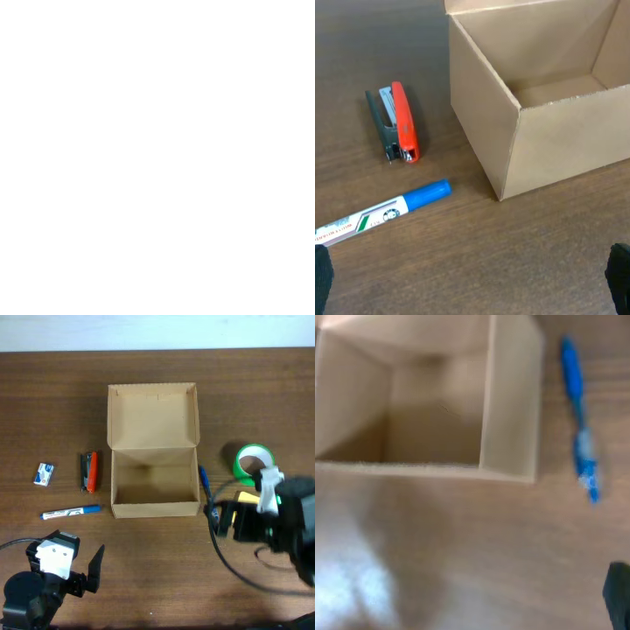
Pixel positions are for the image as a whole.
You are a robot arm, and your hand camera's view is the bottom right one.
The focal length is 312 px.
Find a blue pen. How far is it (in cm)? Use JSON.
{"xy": [578, 418], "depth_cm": 25.8}
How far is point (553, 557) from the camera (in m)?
0.259
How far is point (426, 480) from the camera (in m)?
0.336
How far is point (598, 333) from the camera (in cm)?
26.0
